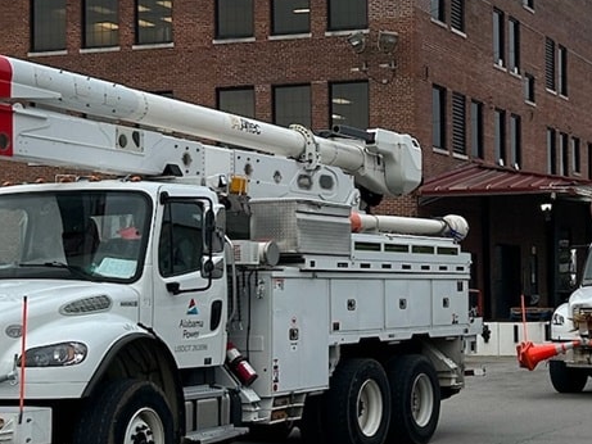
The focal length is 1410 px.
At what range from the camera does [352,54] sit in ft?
126

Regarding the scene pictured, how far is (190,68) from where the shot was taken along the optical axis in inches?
1586

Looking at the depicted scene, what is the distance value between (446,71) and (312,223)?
91.2 feet

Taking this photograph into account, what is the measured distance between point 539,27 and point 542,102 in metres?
2.60

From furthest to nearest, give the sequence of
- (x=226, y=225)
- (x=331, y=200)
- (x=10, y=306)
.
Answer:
(x=331, y=200), (x=226, y=225), (x=10, y=306)

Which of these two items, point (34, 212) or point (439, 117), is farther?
point (439, 117)

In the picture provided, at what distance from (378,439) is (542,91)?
35796mm

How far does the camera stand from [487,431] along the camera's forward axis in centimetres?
1653

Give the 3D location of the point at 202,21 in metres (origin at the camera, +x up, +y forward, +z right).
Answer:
(5.64, 40.10, -2.60)

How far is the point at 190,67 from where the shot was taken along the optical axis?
40.3 meters

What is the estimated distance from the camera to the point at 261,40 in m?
39.5

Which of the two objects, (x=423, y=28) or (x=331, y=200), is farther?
(x=423, y=28)

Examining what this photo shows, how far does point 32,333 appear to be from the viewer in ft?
34.0

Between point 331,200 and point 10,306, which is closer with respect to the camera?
point 10,306

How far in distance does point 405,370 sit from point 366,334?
1.05 m

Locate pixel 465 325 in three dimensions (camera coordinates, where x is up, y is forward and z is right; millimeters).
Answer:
(-1208, 16319, 1968)

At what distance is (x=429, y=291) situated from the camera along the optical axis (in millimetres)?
15560

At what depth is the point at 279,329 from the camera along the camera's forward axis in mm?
12615

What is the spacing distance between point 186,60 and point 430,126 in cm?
714

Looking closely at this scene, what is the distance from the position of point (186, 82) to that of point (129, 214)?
2897cm

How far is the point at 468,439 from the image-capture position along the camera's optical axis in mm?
15677

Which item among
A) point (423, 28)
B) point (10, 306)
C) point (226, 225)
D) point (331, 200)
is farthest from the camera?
point (423, 28)

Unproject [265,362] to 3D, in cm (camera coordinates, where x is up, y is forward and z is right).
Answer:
(-123, 1247, -26)
